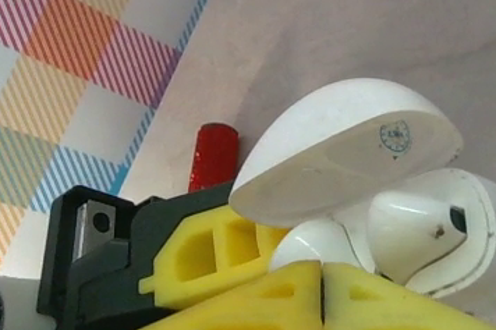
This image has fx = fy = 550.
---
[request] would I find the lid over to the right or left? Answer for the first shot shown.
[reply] right
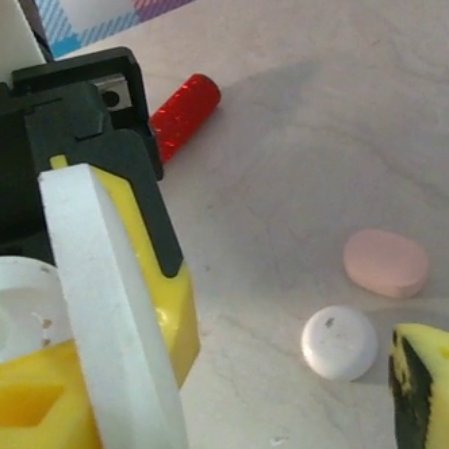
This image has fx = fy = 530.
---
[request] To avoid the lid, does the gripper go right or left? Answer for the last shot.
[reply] right
